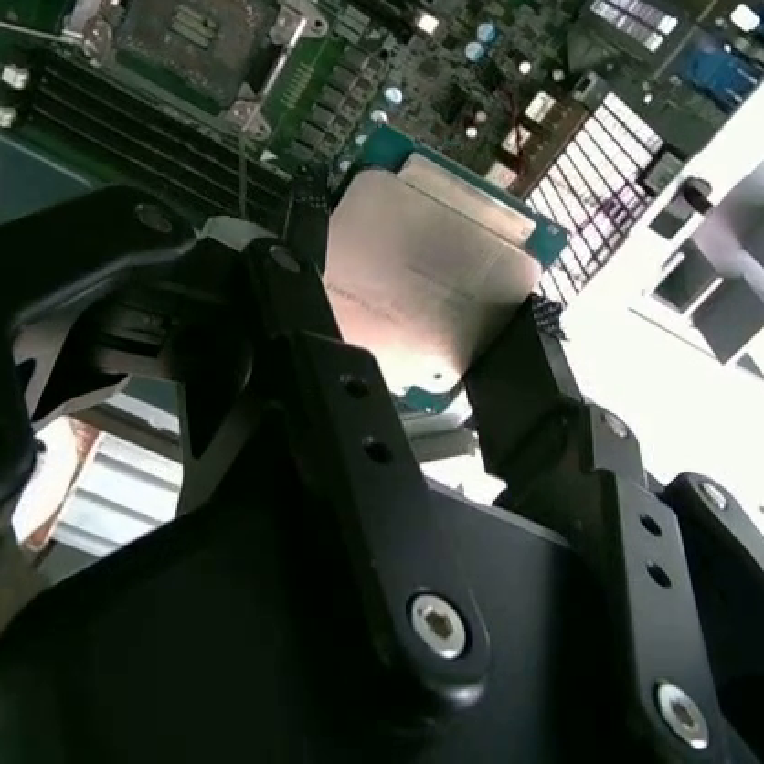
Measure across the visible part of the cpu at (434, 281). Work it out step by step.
Actual span ≈ 4.2 cm
Endpoints: (332, 212), (503, 327)
Span in the image = √((503 - 332)² + (327 - 212)²) = 206 px
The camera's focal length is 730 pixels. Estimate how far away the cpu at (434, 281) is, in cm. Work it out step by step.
Distance from the camera = focal length × actual span / span in the image = 730 × 4.2 / 206 = 14.9 cm
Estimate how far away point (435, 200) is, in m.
0.13
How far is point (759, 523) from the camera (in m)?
0.52
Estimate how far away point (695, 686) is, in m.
0.07
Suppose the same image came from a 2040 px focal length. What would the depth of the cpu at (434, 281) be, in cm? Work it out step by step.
Distance from the camera = focal length × actual span / span in the image = 2040 × 4.2 / 206 = 41.6 cm
